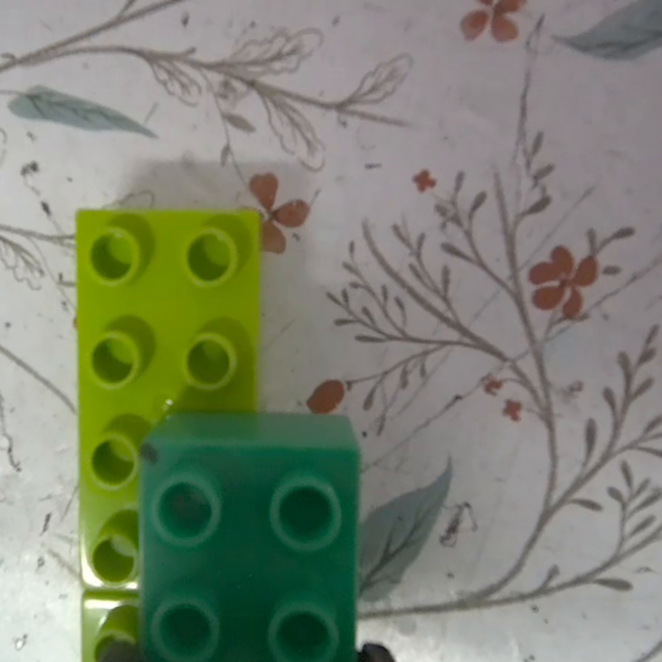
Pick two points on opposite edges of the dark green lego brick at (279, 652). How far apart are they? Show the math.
True span ≈ 3.0 cm
Opposite edges: (142, 652), (354, 652)
Apparent span = 354 - 142 = 212 px
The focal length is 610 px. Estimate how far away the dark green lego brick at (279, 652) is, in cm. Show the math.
Distance = focal length · true span / apparent span = 610 · 3.0 / 212 = 8.6 cm
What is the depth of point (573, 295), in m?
0.119
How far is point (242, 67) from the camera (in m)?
0.120
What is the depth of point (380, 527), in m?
0.125
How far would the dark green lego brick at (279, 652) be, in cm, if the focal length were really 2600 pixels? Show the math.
Distance = focal length · true span / apparent span = 2600 · 3.0 / 212 = 36.8 cm
